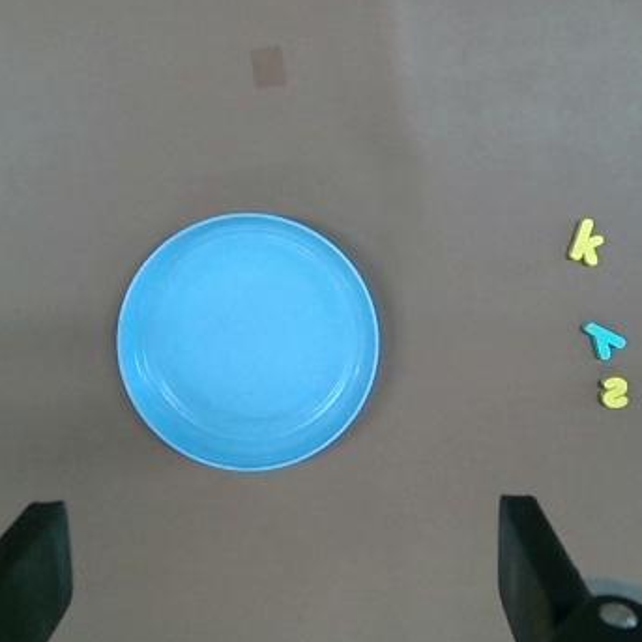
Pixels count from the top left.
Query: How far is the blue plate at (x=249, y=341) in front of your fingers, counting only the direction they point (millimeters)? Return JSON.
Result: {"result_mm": 400}
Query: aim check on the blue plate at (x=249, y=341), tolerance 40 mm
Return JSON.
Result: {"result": false}
